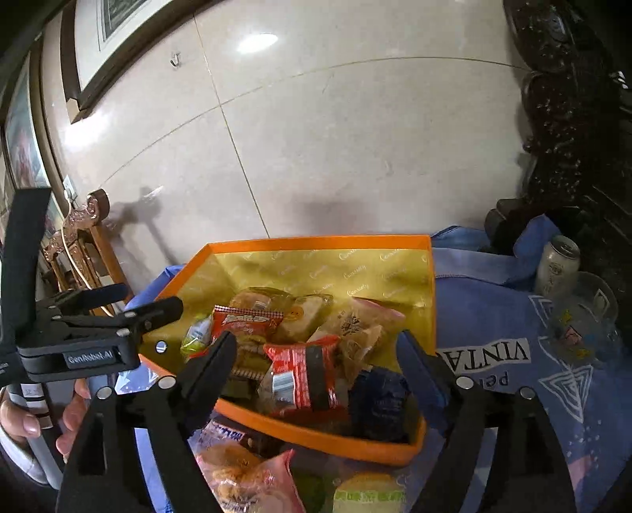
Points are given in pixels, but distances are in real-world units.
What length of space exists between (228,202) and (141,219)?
27.3 cm

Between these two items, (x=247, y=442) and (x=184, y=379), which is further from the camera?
(x=247, y=442)

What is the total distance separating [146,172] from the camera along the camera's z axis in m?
0.39

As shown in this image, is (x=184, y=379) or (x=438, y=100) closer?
(x=184, y=379)

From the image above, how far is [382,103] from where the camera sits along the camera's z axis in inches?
10.86

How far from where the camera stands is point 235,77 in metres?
0.27

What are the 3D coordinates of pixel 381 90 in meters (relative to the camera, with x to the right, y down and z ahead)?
(0.089, -0.248, 0.264)

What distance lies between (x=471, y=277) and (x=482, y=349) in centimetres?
11.1

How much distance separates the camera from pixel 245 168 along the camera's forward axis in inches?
14.61

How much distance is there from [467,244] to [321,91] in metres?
0.32

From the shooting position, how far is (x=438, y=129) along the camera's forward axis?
0.922 ft

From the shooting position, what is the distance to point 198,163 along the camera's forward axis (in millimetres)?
373

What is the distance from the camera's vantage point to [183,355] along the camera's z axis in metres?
0.28

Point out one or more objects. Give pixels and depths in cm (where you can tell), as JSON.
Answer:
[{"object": "glass", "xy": [588, 311]}, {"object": "pink packet", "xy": [245, 477]}, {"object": "blue cloth", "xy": [493, 315], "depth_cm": 24.6}, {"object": "can", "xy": [558, 264]}]

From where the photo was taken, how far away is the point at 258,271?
0.36m

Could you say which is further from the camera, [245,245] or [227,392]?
[245,245]

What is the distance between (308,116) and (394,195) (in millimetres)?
180

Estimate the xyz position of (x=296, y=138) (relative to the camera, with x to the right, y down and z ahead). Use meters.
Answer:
(-0.033, -0.197, 0.330)
